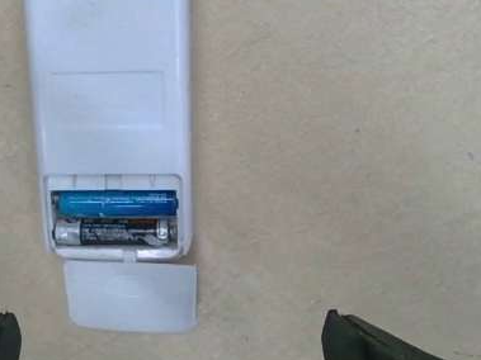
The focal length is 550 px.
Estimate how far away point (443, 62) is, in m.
0.19
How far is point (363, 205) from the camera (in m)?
0.21
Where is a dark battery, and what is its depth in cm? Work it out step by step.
Location: (76, 232)
Endpoints: (53, 232), (171, 232)
Size in the image = 171 - 53 = 118 px
Real size ≈ 4.3 cm
Distance = focal length · real size / size in the image = 550 · 4.3 / 118 = 20.0 cm
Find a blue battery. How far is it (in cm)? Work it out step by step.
Location: (111, 203)
Endpoints: (55, 204), (177, 204)
Size in the image = 177 - 55 = 122 px
Real size ≈ 4.4 cm
Distance = focal length · real size / size in the image = 550 · 4.4 / 122 = 19.8 cm
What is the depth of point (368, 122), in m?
0.20
